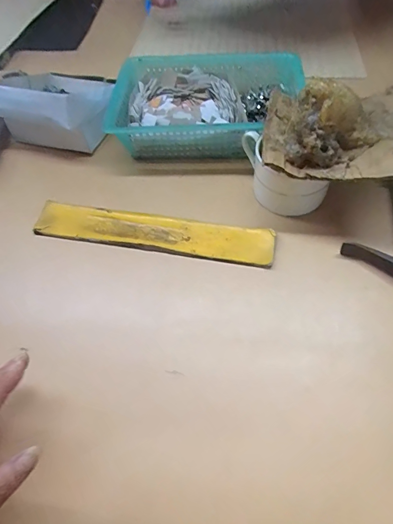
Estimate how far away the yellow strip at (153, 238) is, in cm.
40.8
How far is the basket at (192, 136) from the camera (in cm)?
47.2
